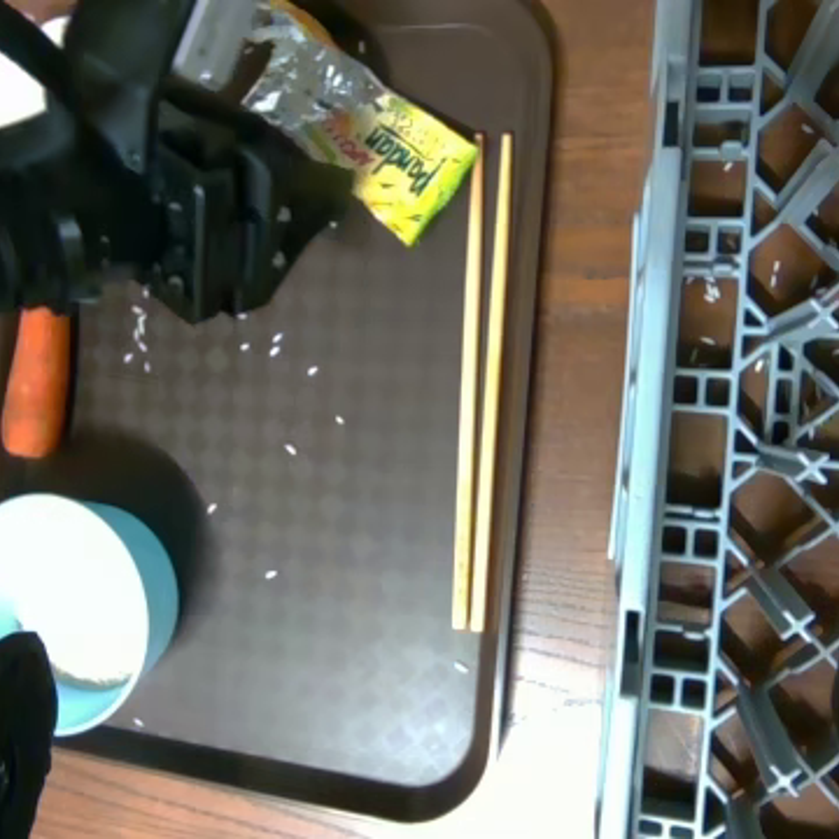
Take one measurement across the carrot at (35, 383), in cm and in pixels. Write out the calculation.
Real size: about 2.8 cm
Edges: (10, 379), (65, 388)
Size in the image = sqrt((65 - 10)^2 + (388 - 379)^2) = 56 px
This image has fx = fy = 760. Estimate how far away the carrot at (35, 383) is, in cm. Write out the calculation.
Depth = focal length * real size / size in the image = 760 * 2.8 / 56 = 38.0 cm
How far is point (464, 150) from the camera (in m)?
0.36
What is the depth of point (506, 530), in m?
0.36
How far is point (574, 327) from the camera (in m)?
0.36
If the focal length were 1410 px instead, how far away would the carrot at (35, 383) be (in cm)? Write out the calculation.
Depth = focal length * real size / size in the image = 1410 * 2.8 / 56 = 70.5 cm
